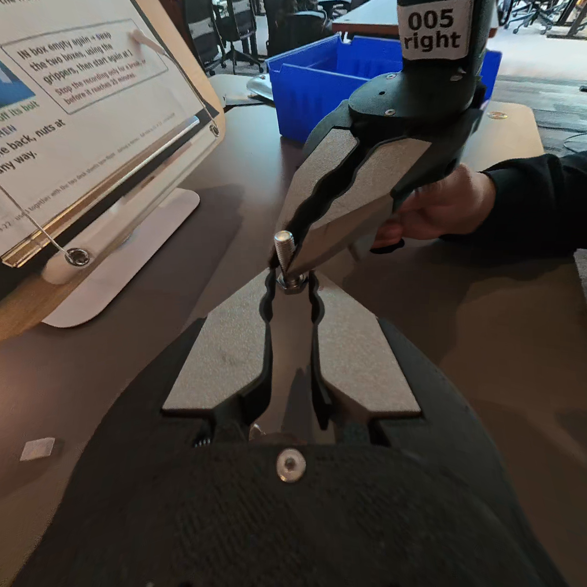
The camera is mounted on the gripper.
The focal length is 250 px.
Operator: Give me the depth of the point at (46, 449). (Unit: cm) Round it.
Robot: 17 centimeters
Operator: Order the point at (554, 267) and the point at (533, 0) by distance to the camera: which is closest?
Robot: the point at (554, 267)
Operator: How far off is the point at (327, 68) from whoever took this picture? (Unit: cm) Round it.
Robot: 47 centimeters
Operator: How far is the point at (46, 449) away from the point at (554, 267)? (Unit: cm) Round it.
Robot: 47 centimeters
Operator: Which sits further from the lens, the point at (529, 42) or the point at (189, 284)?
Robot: the point at (529, 42)
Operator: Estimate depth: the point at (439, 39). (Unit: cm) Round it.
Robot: 14 centimeters
